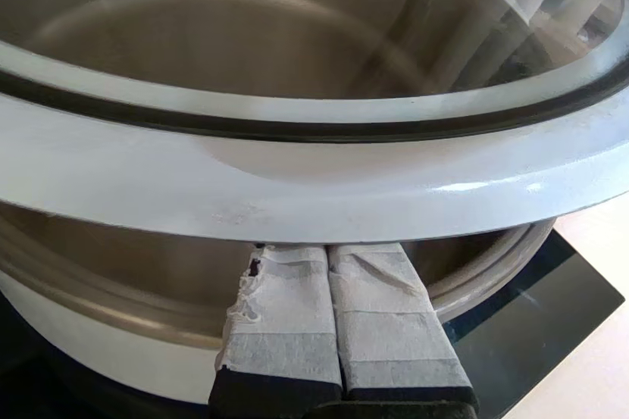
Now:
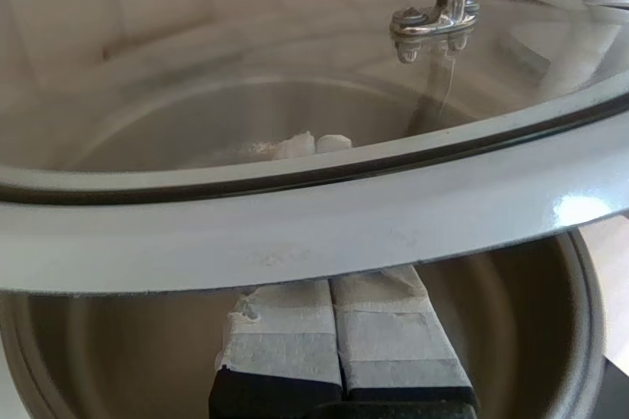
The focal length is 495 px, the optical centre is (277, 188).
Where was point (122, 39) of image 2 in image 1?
out of view
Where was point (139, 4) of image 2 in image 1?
out of view
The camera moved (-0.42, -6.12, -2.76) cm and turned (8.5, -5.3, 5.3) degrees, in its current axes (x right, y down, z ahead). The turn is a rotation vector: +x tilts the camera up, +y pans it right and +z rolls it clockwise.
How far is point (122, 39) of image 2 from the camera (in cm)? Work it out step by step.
In image 1: out of view, so can't triangulate
Depth: about 39.7 cm
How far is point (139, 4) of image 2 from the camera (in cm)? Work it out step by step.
In image 1: out of view, so can't triangulate
Depth: about 38.6 cm
